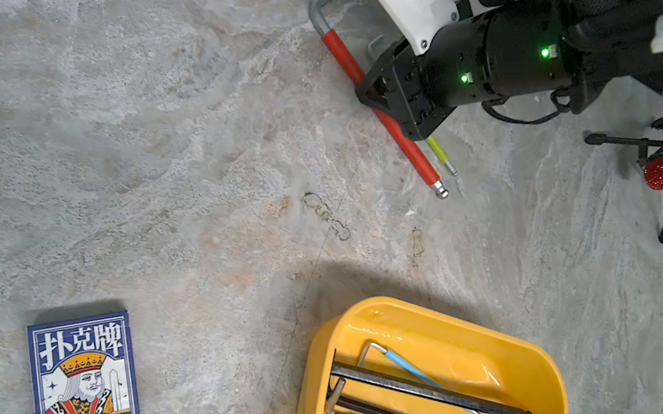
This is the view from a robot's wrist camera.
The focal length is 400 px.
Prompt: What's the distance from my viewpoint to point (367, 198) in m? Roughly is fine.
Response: 0.41

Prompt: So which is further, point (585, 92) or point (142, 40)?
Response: point (142, 40)

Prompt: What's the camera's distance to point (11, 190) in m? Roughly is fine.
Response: 0.27

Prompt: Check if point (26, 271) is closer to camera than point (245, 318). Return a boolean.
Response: True

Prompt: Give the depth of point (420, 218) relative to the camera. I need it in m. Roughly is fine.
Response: 0.43

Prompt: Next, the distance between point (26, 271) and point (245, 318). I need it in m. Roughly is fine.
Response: 0.16

